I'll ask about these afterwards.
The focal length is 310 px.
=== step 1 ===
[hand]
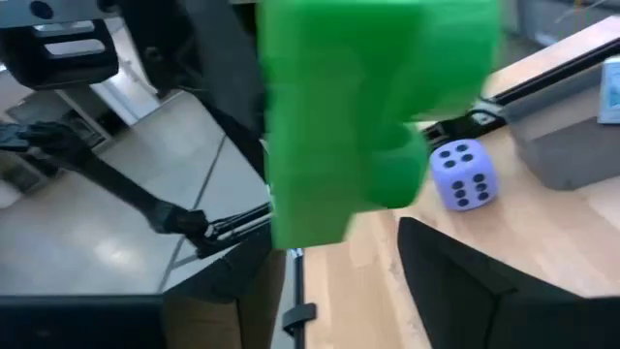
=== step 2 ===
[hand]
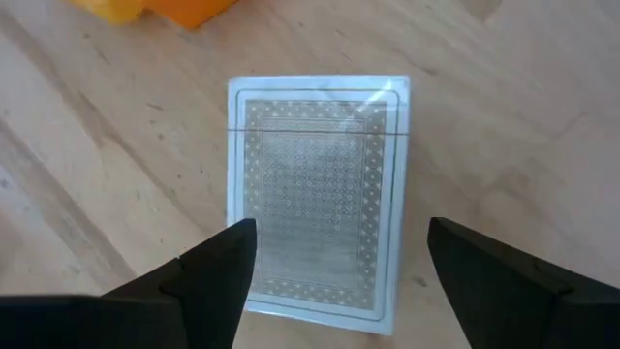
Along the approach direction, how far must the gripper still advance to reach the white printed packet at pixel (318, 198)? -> 9 millimetres
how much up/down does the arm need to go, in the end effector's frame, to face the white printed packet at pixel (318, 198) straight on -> up 8 millimetres
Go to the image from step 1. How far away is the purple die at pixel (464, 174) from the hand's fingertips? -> 387 millimetres
